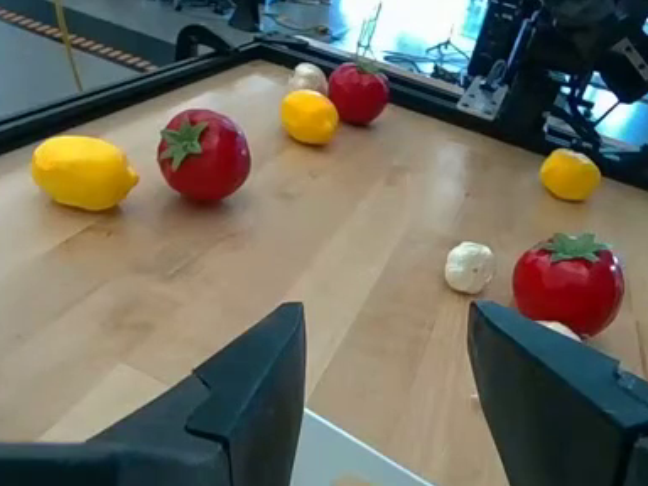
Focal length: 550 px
<question>Is it wrong to say the red round fruit seen at [203, 151] isn't to the right of the toy tomato seen at [567, 272]?</question>
<answer>no</answer>
<question>Laying a cloth over one half of the frame, right or left, which half leaves the yellow lemon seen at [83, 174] uncovered?</question>
<answer>right</answer>
<question>Panning which way, left or right, would bring the red round fruit seen at [203, 151] through the centre of the view before it exits?</question>
<answer>left</answer>
<question>A box must be placed so both the yellow lemon and the toy tomato seen at [567, 272] are to its left in the image. Which one should it sit just beside, the toy tomato seen at [567, 272] or the yellow lemon?</question>
<answer>the toy tomato</answer>
<question>To crop the toy tomato seen at [567, 272] out of the photo while keeping the yellow lemon, which edge should you trim from: top or bottom?</question>
<answer>bottom</answer>
